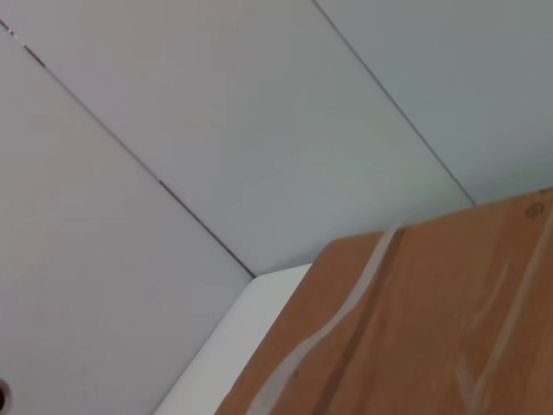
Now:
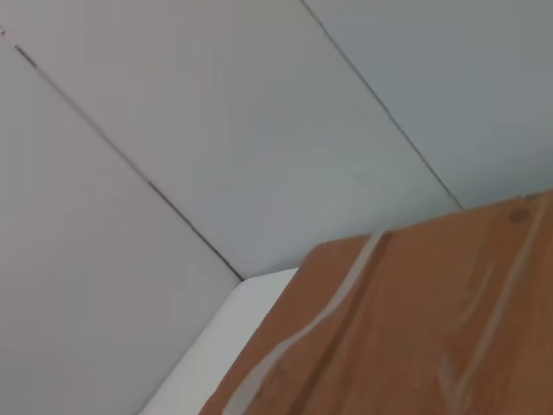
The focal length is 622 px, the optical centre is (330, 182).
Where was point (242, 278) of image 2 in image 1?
[254, 275]
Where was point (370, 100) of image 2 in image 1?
[379, 95]
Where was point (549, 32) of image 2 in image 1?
out of view
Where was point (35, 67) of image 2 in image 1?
[44, 69]
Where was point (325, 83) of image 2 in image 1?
[334, 79]
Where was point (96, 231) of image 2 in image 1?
[108, 231]
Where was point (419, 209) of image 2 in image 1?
[431, 203]
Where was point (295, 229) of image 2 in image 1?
[306, 225]
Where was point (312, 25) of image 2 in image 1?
[319, 21]
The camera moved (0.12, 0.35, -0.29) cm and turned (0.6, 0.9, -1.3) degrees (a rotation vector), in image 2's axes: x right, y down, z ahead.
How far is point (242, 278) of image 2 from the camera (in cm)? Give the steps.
In image 1: (254, 275)
Lens distortion: small
Without the rotation = (254, 275) rotated by (-0.6, -0.9, 1.3) degrees = (242, 280)
Parallax in y = 280 - 278 = 2 px, too small to triangulate
Depth by eye ≈ 108.6 cm
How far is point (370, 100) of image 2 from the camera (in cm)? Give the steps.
In image 1: (379, 95)
Lens distortion: small
Without the rotation = (379, 95) rotated by (-0.6, -0.9, 1.3) degrees = (371, 103)
Parallax in y = 103 - 100 = 3 px, too small to triangulate
Depth by eye ≈ 67.0 cm
